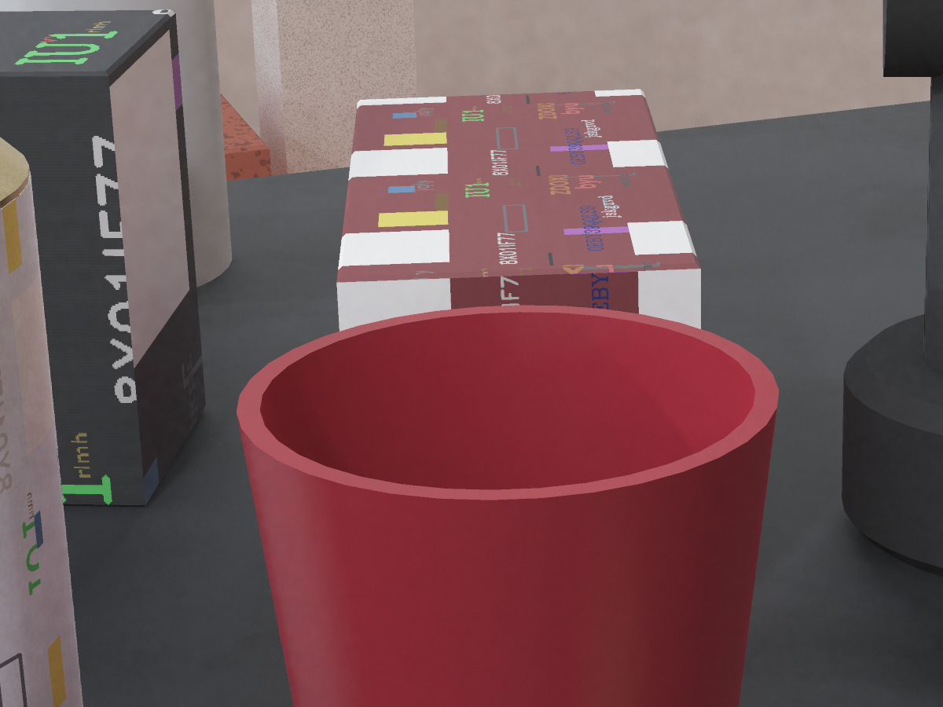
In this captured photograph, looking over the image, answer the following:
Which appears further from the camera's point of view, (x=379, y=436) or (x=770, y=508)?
(x=770, y=508)

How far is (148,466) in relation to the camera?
0.53 meters

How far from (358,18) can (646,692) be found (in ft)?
7.84

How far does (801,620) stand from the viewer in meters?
0.47

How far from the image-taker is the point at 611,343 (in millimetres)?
352

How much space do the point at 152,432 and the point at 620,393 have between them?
0.663 ft

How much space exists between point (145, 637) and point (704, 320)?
20.7cm

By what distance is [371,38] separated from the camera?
8.767ft

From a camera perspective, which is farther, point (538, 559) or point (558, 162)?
point (558, 162)

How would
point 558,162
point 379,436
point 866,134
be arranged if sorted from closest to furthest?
1. point 379,436
2. point 558,162
3. point 866,134

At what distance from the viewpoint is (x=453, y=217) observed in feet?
1.55

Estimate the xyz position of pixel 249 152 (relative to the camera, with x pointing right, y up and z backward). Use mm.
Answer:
(-215, 195, -2438)

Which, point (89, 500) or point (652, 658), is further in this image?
point (89, 500)

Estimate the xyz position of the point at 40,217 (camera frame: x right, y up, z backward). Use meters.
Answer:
(-0.087, 0.028, -0.510)

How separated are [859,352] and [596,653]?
0.22 m

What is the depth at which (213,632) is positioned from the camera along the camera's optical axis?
473mm

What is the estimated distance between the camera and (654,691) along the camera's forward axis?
310 millimetres

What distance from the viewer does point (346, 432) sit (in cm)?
34.9

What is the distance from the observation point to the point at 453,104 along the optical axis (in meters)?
0.55

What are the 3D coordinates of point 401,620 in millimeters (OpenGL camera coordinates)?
(-8, -32, -303)

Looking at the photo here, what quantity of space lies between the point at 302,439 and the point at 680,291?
119mm

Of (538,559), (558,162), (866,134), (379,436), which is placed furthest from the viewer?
(866,134)

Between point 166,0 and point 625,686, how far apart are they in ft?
1.21
